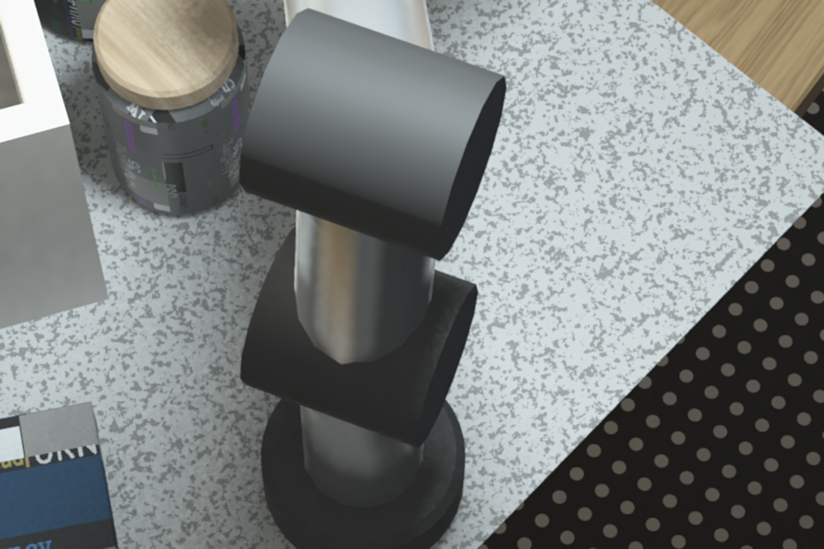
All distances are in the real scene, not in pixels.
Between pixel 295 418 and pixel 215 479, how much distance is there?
52 millimetres

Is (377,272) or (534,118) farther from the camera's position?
(534,118)

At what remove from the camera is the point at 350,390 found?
41.50 inches

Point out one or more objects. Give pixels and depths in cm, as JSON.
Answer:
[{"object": "jar", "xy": [172, 99], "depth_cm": 118.0}]

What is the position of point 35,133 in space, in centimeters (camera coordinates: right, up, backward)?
(-14.8, 5.6, -110.6)

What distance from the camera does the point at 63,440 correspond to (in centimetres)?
120.4

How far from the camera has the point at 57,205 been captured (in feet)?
3.83

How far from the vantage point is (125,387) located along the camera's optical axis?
1.24m

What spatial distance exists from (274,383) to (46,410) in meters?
0.18

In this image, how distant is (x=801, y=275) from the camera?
2223 millimetres

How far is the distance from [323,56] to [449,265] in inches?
13.49

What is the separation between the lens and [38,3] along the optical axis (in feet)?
4.26

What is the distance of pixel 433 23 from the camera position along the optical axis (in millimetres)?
1322

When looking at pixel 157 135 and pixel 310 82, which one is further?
pixel 157 135

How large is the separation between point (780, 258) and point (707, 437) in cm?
16.5

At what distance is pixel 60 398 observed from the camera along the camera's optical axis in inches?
48.89

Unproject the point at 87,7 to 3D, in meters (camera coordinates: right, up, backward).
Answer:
(-0.148, 0.122, -1.280)

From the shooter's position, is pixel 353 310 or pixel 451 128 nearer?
pixel 451 128
